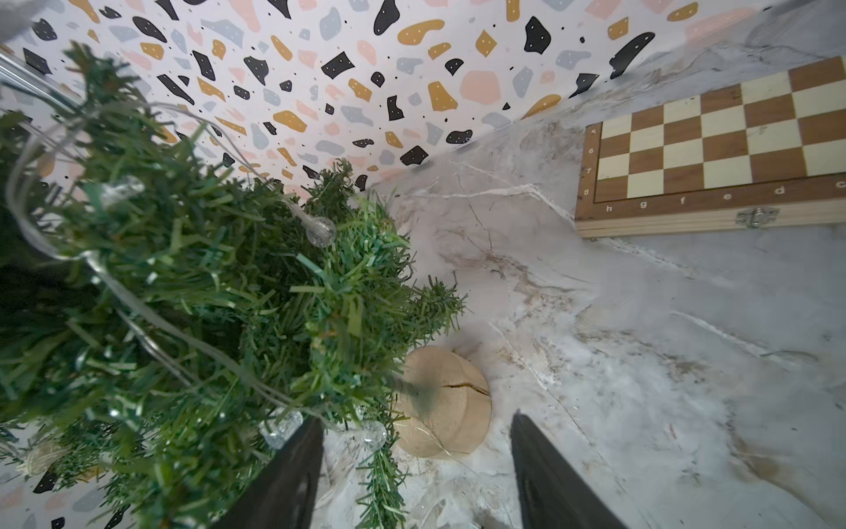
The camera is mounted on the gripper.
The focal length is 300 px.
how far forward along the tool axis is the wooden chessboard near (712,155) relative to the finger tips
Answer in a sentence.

Moving straight along its axis, the tool tip reaches the level of the wooden chessboard near (712,155) after 19.5 cm.

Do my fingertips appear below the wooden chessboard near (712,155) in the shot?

Yes.

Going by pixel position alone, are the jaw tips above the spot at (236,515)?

Yes.

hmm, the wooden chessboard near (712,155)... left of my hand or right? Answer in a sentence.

Horizontally, the wooden chessboard near (712,155) is offset from the gripper to the right.

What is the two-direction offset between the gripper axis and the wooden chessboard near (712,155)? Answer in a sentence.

The alignment correction needed for the wooden chessboard near (712,155) in gripper coordinates is 24.2 cm right and 5.3 cm up.

